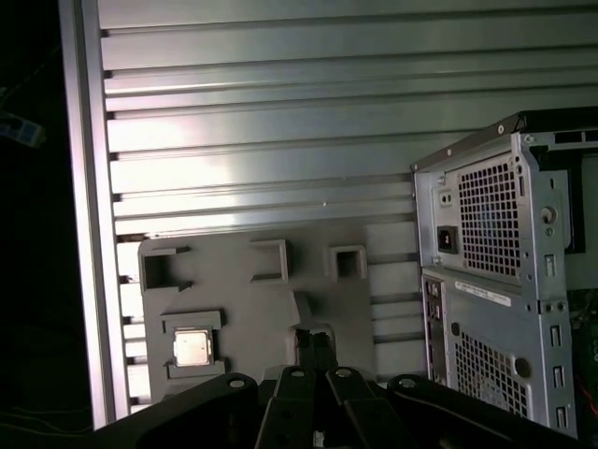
How far off is the grey fixture plate @ (242, 309) from whoever took this picture? No need to be exact. Write numbers in words.
three hundred fifty-six millimetres

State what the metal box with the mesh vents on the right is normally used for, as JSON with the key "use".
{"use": "housing and protecting the components of a computer"}

What's the depth to the spot at pixel (104, 277)? No need to be exact. Write numbers in words.
three hundred fifty-seven millimetres

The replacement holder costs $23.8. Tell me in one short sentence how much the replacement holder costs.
The replacement holder costs $23.8.

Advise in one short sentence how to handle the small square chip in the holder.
Hold it gently by its edges and avoid touching its contacts.

In this image, is the cpu @ (194, 349) over 200 millimetres away from the camera? Answer yes or no.
yes

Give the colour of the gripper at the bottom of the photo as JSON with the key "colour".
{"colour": "black"}

Tell me how far into the scene the spot at pixel (294, 254) sits, measured from the camera. No need to be exact. Write numbers in words.
three hundred fifty-nine millimetres

